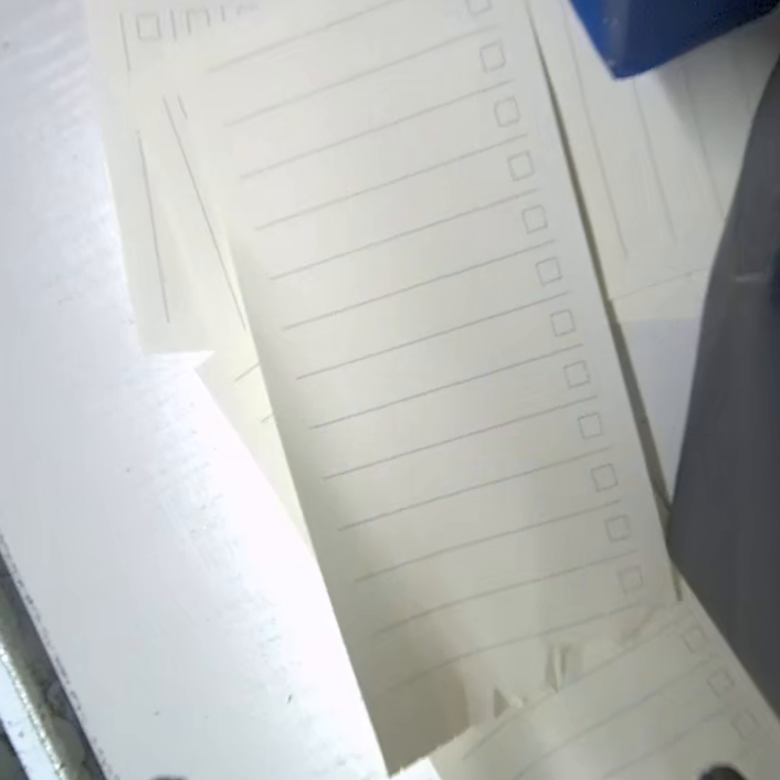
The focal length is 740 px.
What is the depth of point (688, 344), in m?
0.152
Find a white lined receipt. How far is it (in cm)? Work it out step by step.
Location: (368, 123)
Edges: (274, 410), (598, 283)
Apparent size = √((598 − 274)² + (410 − 283)²) = 348 px
Physical size ≈ 7.3 cm
Depth = focal length × physical size ÷ apparent size = 740 × 7.3 ÷ 348 = 15.5 cm
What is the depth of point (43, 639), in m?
0.174
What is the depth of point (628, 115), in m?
0.150
